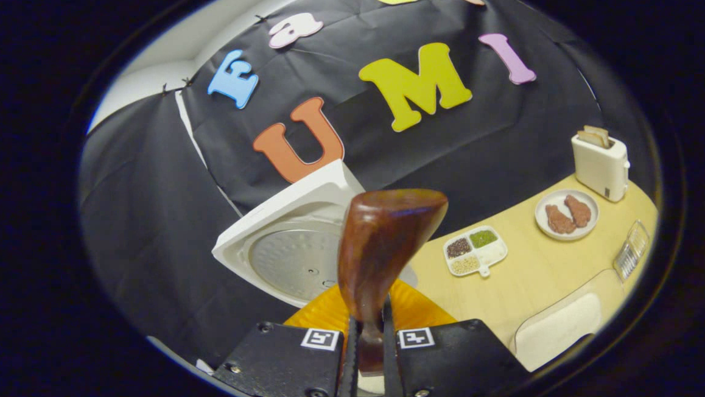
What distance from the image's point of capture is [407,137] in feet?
2.018

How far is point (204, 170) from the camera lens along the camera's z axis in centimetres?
67.4

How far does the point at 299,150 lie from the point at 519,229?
30.21 inches

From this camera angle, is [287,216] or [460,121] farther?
[460,121]

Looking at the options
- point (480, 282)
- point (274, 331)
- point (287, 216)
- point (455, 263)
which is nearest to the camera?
point (274, 331)

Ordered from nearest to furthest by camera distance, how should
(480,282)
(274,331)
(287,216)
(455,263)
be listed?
(274,331), (287,216), (480,282), (455,263)

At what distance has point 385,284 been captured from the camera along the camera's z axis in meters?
0.076

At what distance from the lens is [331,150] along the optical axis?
2.154 feet

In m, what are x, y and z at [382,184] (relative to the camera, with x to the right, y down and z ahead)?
(0.106, -0.057, 0.684)

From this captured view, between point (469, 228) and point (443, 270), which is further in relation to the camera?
point (469, 228)

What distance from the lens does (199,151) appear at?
68.8cm

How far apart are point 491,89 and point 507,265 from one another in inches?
25.99

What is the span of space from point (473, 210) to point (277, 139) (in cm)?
82.2

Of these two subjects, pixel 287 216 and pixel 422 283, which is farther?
pixel 422 283

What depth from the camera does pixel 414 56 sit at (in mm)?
468

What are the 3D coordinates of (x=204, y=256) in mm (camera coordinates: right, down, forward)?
(-562, 244, 555)

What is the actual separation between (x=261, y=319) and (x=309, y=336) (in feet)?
2.860

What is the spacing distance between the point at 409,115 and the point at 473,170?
332mm

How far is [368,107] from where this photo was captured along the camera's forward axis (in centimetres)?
57.8

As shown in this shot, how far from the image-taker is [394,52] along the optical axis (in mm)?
471

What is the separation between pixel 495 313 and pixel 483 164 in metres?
0.581

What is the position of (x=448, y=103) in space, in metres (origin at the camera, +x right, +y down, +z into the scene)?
(0.326, -0.376, 0.543)

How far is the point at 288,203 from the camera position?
161 mm
